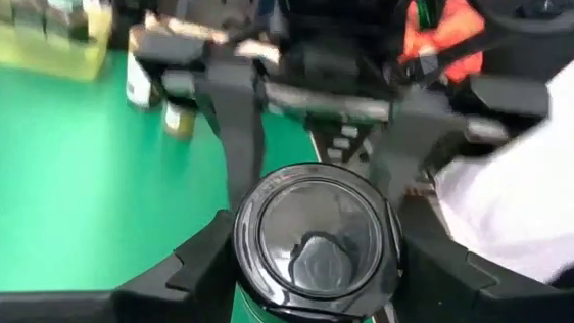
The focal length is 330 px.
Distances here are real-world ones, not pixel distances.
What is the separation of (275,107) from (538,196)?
213.8 cm

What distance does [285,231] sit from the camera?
87 mm

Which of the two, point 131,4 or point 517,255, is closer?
point 131,4

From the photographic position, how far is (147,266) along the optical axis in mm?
358

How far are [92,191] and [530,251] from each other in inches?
84.90

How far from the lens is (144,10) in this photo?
591 millimetres

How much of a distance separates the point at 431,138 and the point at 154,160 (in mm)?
408

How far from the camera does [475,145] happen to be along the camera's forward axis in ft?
0.533

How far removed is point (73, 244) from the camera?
342mm

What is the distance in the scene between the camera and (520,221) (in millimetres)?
1886

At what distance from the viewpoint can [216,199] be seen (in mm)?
462

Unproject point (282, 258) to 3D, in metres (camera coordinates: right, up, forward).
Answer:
(-0.001, -0.025, 0.083)

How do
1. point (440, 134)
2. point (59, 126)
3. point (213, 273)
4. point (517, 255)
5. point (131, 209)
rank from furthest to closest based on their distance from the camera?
point (517, 255), point (59, 126), point (131, 209), point (440, 134), point (213, 273)

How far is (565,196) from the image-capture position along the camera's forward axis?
168.0cm

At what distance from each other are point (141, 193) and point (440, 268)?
1.368 ft

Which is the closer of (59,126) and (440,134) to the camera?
(440,134)

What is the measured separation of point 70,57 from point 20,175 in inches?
8.52

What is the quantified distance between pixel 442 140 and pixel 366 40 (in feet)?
0.192

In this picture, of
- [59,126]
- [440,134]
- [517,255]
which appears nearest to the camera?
[440,134]

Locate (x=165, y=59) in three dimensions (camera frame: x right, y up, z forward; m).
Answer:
(-0.057, 0.048, 0.154)

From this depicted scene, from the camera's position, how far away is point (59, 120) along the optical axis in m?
0.453

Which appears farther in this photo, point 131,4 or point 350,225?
point 131,4

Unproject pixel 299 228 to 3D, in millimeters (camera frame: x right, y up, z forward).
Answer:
(3, -18, 87)
